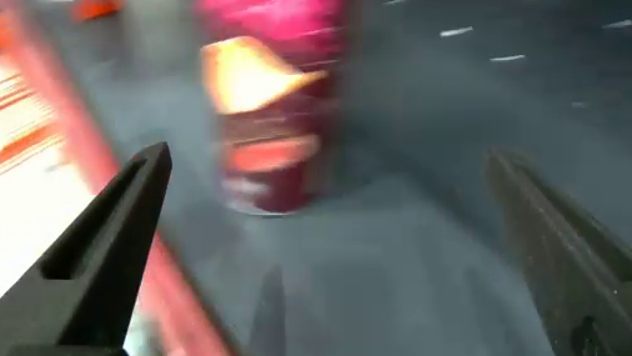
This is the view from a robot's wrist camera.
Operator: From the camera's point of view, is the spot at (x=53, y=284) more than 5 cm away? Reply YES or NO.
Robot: YES
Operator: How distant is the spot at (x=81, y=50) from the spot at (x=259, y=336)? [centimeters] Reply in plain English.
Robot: The actual distance between the spot at (x=259, y=336) and the spot at (x=81, y=50) is close to 30.1 cm.
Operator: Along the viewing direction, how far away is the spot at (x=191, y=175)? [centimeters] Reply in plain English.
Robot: The z-distance from the camera to the spot at (x=191, y=175) is 26.9 cm.
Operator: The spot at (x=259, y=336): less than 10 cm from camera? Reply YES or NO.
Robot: NO
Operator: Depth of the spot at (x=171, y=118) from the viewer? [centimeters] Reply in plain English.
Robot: Relative to the camera, the spot at (x=171, y=118) sits at a depth of 30.3 cm.
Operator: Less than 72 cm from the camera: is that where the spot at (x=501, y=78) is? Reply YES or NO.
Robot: YES
